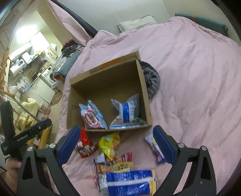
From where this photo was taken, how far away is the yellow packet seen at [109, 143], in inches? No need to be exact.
It's roughly 9in from the lens.
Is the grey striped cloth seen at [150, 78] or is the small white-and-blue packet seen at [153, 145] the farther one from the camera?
Looks like the grey striped cloth.
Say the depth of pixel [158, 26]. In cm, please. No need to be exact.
69cm from the camera.
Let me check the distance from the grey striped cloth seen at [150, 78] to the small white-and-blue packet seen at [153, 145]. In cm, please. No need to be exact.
Looks like 23cm.
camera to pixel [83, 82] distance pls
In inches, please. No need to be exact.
Looks like 13in.
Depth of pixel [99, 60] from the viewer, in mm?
It's about 705mm away.
